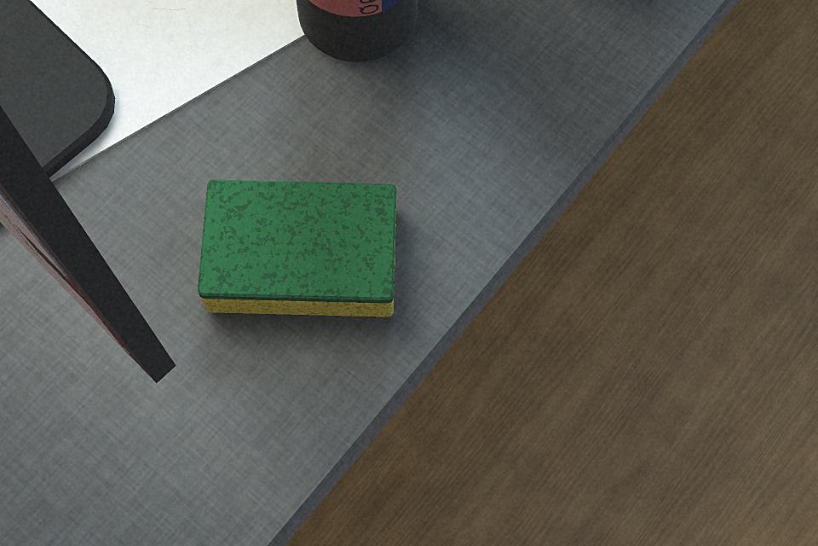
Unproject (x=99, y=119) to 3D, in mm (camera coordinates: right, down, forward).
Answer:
(-147, -73, 529)

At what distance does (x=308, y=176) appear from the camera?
0.533 metres

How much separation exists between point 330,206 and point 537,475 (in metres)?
0.677

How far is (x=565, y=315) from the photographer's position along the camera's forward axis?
3.844 ft

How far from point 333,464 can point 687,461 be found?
715mm

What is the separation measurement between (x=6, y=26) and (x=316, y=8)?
0.156 metres

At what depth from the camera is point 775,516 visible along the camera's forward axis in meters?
1.103

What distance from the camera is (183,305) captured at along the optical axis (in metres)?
0.509

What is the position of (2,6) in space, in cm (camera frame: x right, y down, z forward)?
(-20.0, -13.1, 54.9)

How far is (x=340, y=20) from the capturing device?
519 millimetres

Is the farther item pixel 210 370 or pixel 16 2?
pixel 16 2

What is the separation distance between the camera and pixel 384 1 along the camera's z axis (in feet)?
1.671

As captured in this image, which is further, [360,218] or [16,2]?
[16,2]

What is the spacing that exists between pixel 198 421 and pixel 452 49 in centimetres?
22.1

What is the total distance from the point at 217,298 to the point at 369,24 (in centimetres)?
14.7

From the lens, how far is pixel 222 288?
0.484m

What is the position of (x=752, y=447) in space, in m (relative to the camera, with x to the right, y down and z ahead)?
(0.347, 0.176, 1.126)

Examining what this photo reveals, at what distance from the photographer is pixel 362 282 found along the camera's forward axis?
486 millimetres

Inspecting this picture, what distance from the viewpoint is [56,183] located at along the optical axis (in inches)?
20.84
